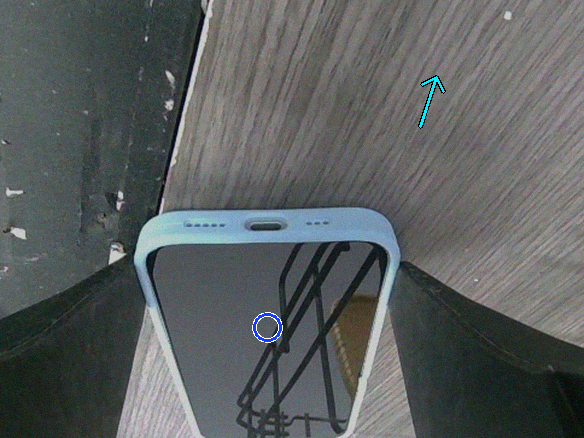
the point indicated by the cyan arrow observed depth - 10.5cm
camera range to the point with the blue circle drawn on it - 15.3cm
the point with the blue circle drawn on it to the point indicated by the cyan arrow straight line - 9.1cm
